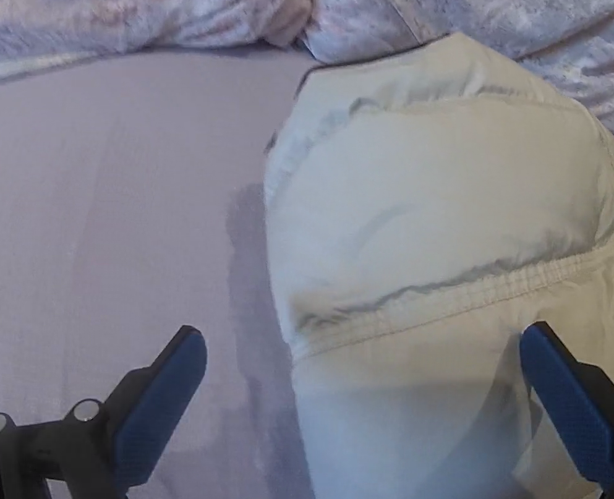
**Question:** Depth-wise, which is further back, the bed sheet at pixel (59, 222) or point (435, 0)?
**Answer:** Comparing how far the bed sheet at pixel (59, 222) and point (435, 0) are from the camera, the farther is point (435, 0).

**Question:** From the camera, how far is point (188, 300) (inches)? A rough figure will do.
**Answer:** The distance from the camera to point (188, 300) is 8 inches.

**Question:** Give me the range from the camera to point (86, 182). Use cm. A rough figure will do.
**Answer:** Point (86, 182) lies at roughly 21 centimetres from the camera.

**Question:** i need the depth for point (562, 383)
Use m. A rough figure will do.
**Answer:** Point (562, 383) lies at roughly 0.08 metres from the camera.

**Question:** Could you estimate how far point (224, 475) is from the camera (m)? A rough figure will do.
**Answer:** From the lens, point (224, 475) is about 0.16 metres away.

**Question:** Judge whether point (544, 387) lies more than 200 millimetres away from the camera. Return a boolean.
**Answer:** False

